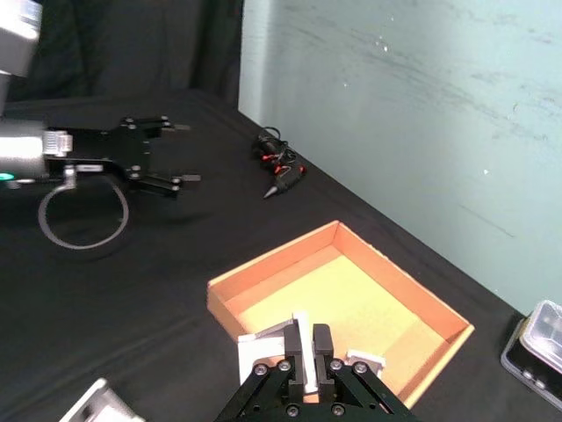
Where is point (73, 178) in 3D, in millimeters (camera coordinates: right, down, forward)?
(-201, -33, 334)

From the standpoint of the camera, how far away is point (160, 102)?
0.76 meters

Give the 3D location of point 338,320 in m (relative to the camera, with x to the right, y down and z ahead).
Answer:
(0.065, 0.121, 0.383)

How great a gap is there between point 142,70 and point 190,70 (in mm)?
112

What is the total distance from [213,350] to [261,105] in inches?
38.52

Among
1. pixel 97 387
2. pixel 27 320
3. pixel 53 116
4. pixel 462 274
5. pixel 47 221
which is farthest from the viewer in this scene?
pixel 53 116

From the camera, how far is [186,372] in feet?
1.02

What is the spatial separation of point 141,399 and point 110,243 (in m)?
0.20

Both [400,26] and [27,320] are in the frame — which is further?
[400,26]

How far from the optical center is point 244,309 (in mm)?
372

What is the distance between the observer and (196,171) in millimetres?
567

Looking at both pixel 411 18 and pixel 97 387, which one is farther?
pixel 411 18

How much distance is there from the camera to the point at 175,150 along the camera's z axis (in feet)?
1.99

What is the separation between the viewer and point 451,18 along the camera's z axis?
65.0 cm

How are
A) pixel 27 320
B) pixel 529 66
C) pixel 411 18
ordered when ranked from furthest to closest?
pixel 411 18
pixel 529 66
pixel 27 320

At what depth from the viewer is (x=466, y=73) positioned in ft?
2.15

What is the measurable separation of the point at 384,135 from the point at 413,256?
1.394 feet

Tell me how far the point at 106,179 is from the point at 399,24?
658mm

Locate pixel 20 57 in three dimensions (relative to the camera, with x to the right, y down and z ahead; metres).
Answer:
(-0.180, -0.107, 0.238)

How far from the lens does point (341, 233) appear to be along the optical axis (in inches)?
18.23

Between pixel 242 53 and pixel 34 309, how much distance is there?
924 millimetres

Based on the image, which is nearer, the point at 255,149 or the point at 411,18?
the point at 255,149

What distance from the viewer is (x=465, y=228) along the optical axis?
0.74m
